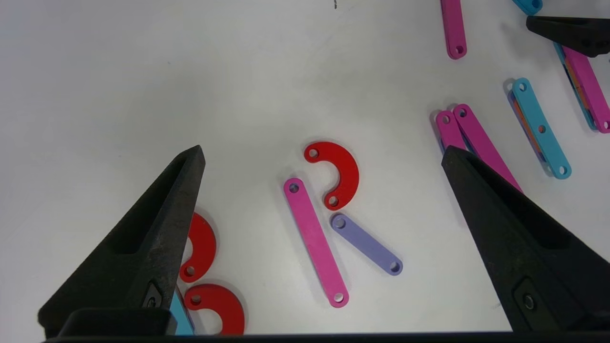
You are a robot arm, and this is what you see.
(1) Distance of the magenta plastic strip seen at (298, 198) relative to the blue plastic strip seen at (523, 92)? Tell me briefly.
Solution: roughly 267 mm
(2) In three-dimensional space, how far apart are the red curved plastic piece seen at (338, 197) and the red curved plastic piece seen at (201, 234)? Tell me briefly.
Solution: roughly 134 mm
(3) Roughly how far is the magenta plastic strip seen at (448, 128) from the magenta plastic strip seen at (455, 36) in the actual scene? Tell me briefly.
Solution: Straight line: 100 mm.
